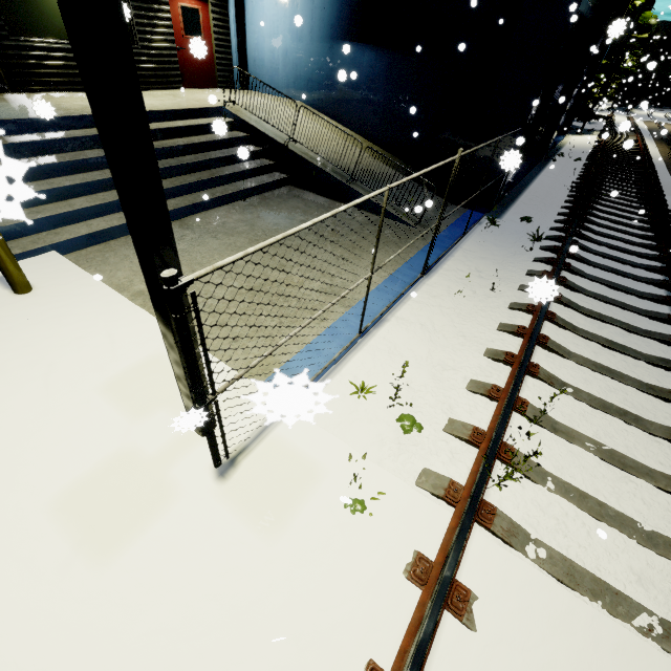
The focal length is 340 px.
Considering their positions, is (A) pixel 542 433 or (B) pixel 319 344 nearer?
(A) pixel 542 433

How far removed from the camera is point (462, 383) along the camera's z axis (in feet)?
14.2

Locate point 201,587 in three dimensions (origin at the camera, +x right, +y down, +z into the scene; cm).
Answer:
(-96, 181, 241)

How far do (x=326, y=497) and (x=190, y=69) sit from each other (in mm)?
13811

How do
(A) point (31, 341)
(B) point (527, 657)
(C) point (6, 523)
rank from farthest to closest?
(A) point (31, 341) > (C) point (6, 523) > (B) point (527, 657)

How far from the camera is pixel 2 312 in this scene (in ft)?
14.1

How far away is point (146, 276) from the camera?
2.18m

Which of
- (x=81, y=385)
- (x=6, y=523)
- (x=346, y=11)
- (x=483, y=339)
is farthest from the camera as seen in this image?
(x=346, y=11)

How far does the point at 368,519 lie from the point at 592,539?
2.03 metres

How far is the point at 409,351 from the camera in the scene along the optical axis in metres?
4.76

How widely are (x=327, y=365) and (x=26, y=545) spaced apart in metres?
3.07

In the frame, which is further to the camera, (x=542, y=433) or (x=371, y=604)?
(x=542, y=433)

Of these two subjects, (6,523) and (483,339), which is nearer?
(6,523)

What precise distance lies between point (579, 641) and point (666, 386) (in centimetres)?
389

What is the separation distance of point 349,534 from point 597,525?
2.32m

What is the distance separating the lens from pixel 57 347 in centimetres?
397

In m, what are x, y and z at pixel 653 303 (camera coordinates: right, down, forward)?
(6.02, -0.60, 6.34)

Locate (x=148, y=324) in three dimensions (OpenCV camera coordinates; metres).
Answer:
(-2.46, -0.14, 4.41)

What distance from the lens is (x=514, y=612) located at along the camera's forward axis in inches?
97.7

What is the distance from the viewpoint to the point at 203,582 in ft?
7.98

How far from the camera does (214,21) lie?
10.9 m

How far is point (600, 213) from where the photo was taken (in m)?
10.3

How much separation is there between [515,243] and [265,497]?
7985mm
